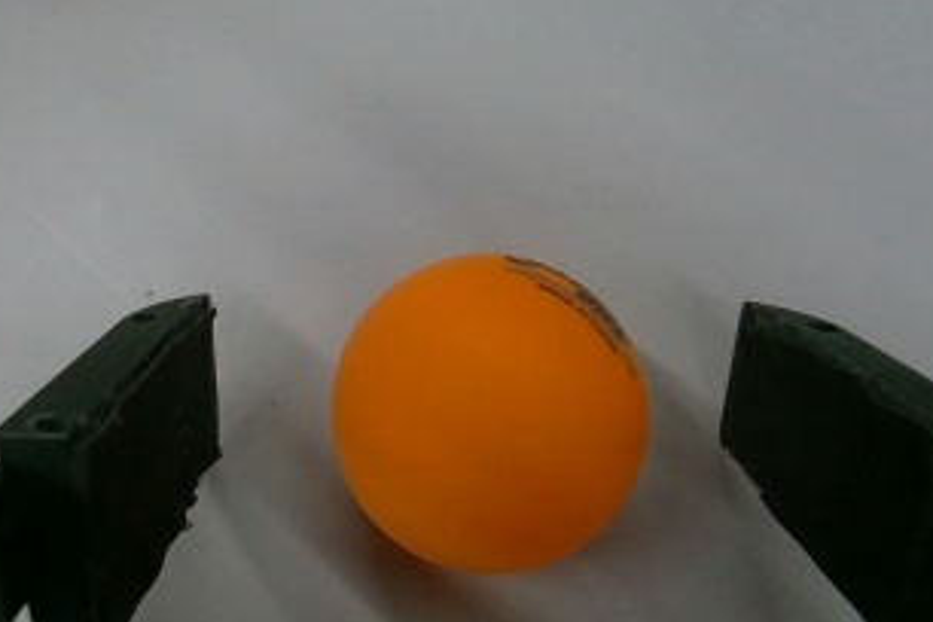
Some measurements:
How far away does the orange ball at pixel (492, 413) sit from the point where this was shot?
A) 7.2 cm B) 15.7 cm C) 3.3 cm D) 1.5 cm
A) 7.2 cm
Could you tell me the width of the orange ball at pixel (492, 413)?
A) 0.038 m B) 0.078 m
A) 0.038 m
